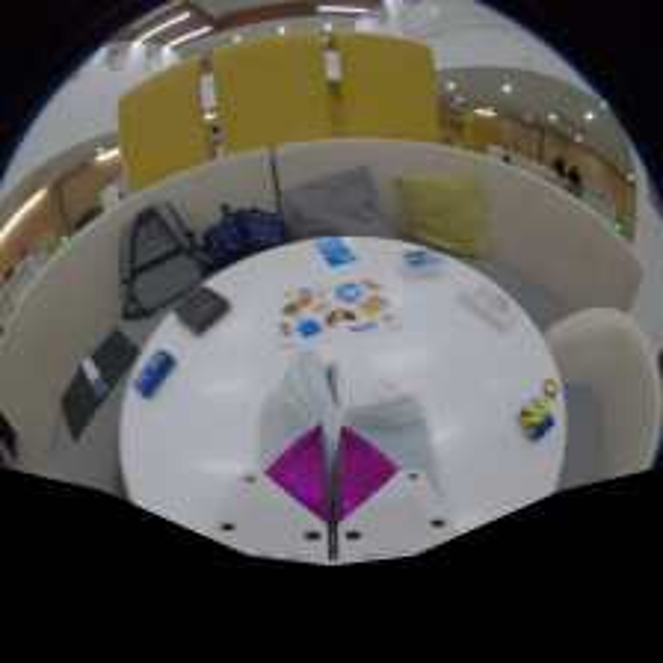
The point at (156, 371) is 2.0 centimeters above the tabletop.
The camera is 33.1 centimeters above the tabletop.
